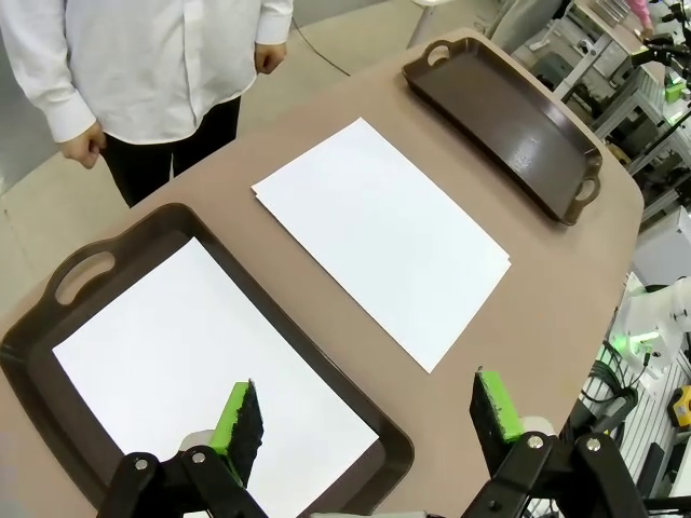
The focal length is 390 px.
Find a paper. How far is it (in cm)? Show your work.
Pixel: (421, 267)
Opposite edges: (307, 153), (472, 318)
Size in the image = sqrt((472 - 307)**2 + (318 - 153)**2) = 233 px
Actual size ~ 30.7 cm
Distance from the camera = focal length * actual size / size in the image = 390 * 30.7 / 233 = 51.4 cm
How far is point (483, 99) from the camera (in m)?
0.660
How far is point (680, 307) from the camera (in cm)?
59.2
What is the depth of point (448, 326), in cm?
46.6
